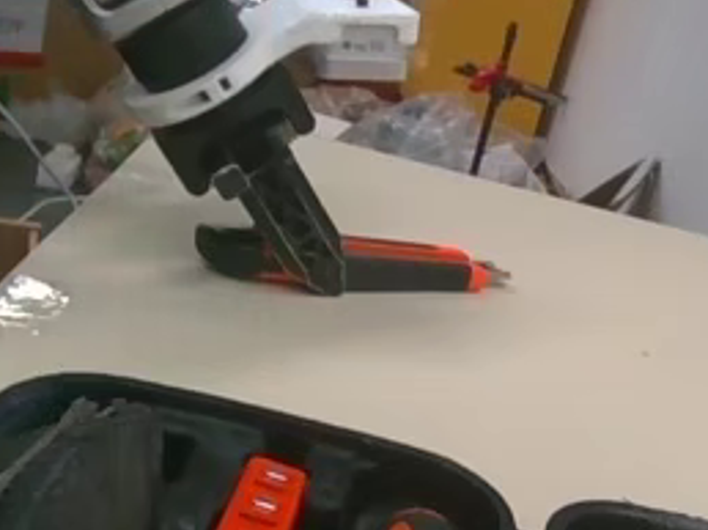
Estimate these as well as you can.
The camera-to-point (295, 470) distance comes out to 30 centimetres.
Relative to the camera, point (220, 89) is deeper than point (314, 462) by 12 centimetres.
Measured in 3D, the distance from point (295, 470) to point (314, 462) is 1 centimetre.
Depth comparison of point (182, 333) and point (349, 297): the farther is point (349, 297).
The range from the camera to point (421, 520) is 28 centimetres.
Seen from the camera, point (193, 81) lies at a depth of 43 centimetres.
